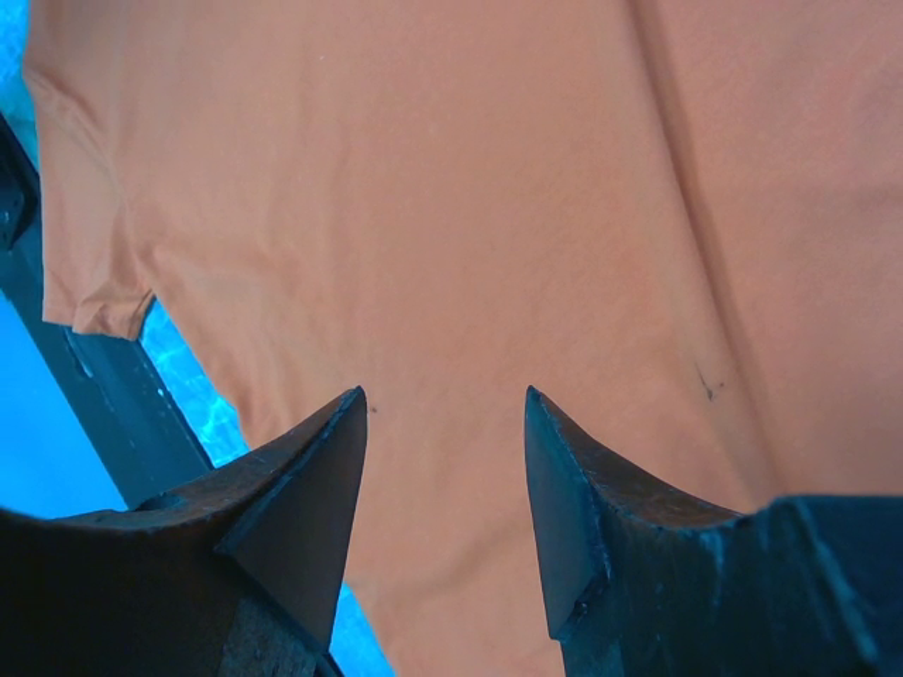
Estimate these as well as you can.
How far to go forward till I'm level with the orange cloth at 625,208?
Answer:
0.106 m
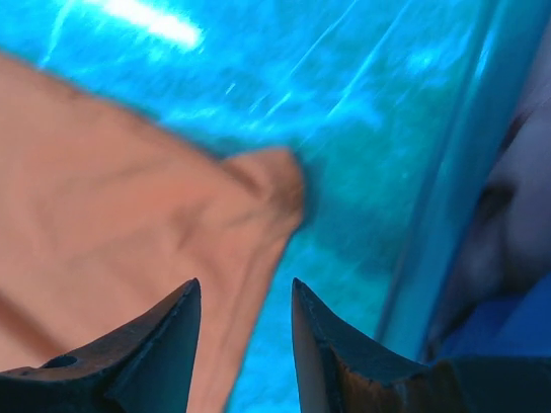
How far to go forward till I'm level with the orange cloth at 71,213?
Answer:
0.061 m
